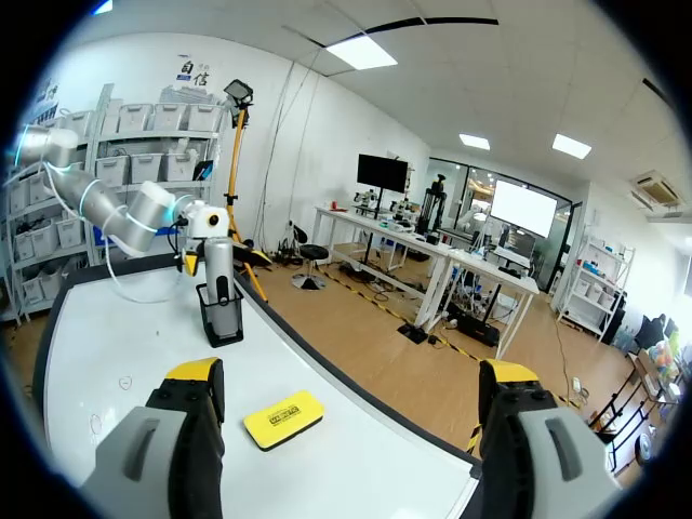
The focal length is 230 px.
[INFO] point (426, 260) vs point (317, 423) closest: point (317, 423)
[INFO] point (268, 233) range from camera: 275 cm
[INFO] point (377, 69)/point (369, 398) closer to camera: point (369, 398)
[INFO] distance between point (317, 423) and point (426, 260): 417 cm
